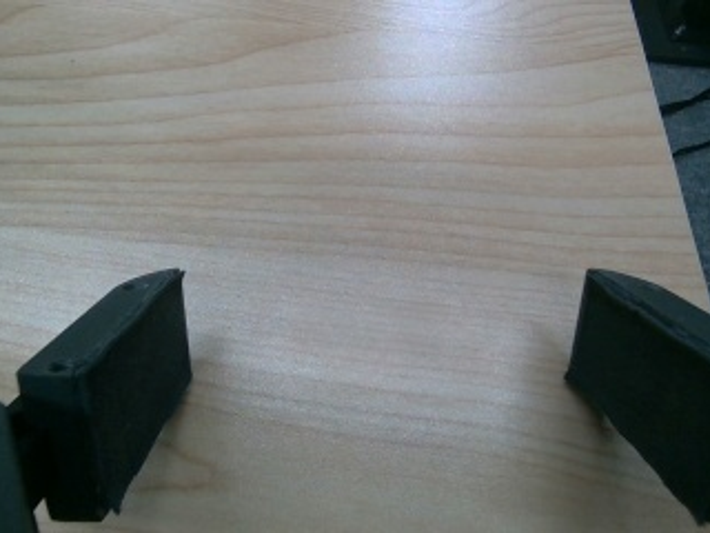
Could you tell me how far apart the bare light wooden table seen at [338, 143] and point [167, 400] really are in cm? Use a full sentence.
The bare light wooden table seen at [338, 143] and point [167, 400] are 10.4cm apart.
Could you tell me how far apart point [134, 45] and point [342, 101] really are in cm? Use a full sentence.
Point [134, 45] and point [342, 101] are 8.8cm apart.
Could you tell me how far apart point [482, 305] and point [83, 354] really are in cm? Use a full sentence.
Point [482, 305] and point [83, 354] are 10.3cm apart.
Could you tell me how far apart point [376, 463] and point [493, 476] really are in cm? Use a full sentence.
Point [376, 463] and point [493, 476] are 2.8cm apart.
Looking at this photo, what's the depth of point [342, 101] in cm? Use a full sentence.
Relative to the camera, point [342, 101] sits at a depth of 17.2cm.
So how much further back is the bare light wooden table seen at [338, 143] than point [167, 400], then in cm? Use a full sentence.
The bare light wooden table seen at [338, 143] sits deeper in the scene than point [167, 400], by 7.3cm.
